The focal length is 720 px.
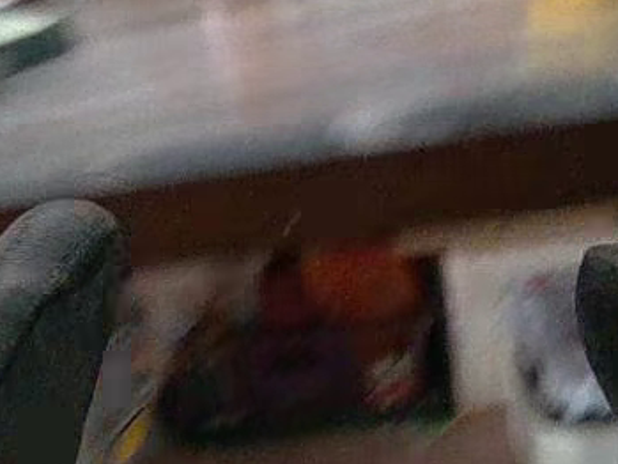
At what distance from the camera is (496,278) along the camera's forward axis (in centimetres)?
95.5

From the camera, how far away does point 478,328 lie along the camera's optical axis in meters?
0.907

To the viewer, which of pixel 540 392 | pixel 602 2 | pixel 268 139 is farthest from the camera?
pixel 540 392

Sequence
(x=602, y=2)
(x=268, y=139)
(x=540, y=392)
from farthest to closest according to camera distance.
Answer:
1. (x=540, y=392)
2. (x=602, y=2)
3. (x=268, y=139)

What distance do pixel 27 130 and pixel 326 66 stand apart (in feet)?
0.570

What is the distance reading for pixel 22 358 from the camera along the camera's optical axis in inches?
2.67

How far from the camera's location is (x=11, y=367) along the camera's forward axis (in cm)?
6.5

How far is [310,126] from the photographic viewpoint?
13.82 inches

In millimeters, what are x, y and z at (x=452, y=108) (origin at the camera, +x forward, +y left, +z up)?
(350, -70, 60)

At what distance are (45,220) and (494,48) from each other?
13.60 inches

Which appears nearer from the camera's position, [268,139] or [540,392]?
[268,139]

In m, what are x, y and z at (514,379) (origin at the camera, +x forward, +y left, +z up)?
(0.837, -0.237, -0.171)

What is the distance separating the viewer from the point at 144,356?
98.7cm

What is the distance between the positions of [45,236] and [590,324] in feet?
0.241

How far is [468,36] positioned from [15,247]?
1.222 feet

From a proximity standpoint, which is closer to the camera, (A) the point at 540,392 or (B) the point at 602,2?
(B) the point at 602,2

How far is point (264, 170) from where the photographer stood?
1.192 ft

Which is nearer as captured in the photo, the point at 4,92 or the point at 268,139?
the point at 268,139

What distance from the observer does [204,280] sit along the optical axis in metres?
0.994

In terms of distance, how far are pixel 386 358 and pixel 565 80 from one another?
2.511 feet

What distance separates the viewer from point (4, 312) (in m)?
0.070

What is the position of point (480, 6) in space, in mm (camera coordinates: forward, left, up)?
(458, -110, 145)

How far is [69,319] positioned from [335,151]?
286 millimetres
